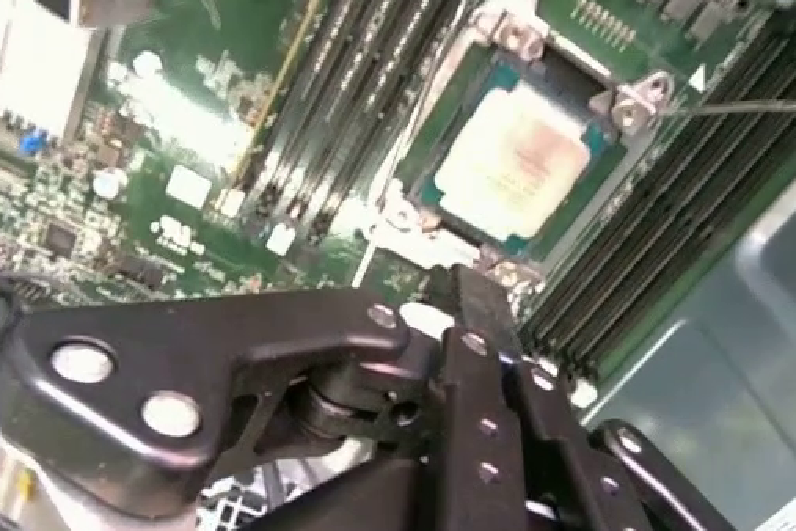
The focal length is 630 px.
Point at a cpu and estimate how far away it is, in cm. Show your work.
Location: (525, 153)
Endpoints: (471, 224), (554, 104)
Span in the image = sqrt((554 - 471)^2 + (224 - 104)^2) = 146 px
True span ≈ 4.9 cm
Distance from the camera = focal length * true span / span in the image = 630 * 4.9 / 146 = 21.1 cm
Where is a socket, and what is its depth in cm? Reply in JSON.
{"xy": [628, 96], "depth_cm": 20.5}
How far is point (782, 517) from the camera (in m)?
0.170
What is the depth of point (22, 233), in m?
0.237
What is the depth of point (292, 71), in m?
0.205
